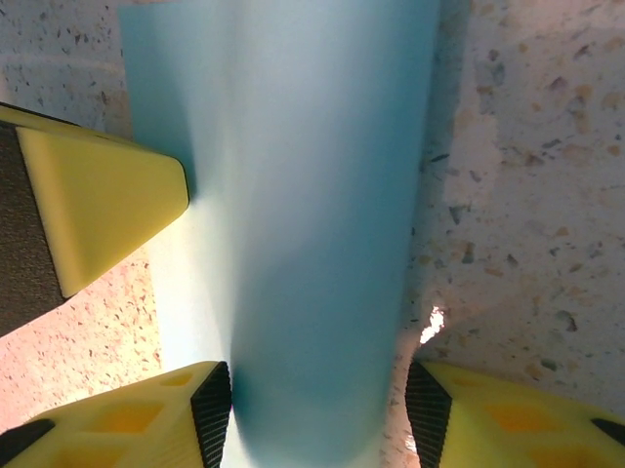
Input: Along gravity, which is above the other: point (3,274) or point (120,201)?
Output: Point (3,274)
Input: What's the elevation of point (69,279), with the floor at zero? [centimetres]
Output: Approximately 4.0 centimeters
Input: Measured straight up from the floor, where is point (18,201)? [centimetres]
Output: Approximately 4.4 centimeters
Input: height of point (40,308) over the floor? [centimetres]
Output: Approximately 4.5 centimeters
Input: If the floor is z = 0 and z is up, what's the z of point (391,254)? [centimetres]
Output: Approximately 0.0 centimeters
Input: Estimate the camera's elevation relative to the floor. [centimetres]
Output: Approximately 7.9 centimeters
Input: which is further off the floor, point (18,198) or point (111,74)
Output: Point (18,198)
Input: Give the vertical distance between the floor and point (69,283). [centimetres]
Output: Approximately 4.0 centimeters
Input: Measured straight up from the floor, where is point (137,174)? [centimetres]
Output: Approximately 1.9 centimeters
